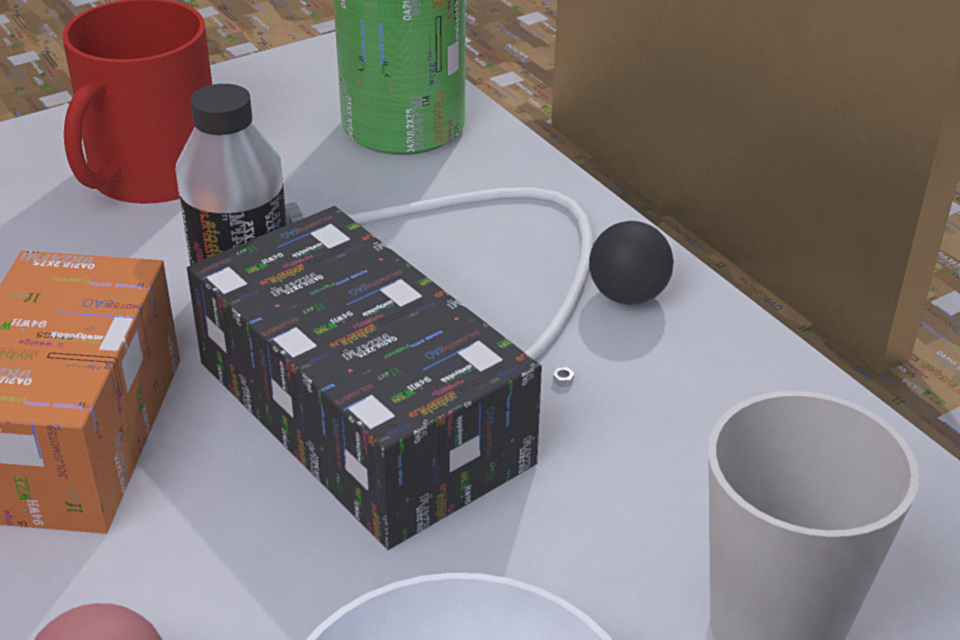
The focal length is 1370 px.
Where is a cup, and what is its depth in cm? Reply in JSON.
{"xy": [806, 486], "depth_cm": 58.2}
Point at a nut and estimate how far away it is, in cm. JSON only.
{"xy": [563, 373], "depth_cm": 72.1}
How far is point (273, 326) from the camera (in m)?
0.650
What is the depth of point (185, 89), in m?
0.814
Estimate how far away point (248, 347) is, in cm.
66.3
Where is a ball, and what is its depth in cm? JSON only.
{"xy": [631, 262], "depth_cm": 73.9}
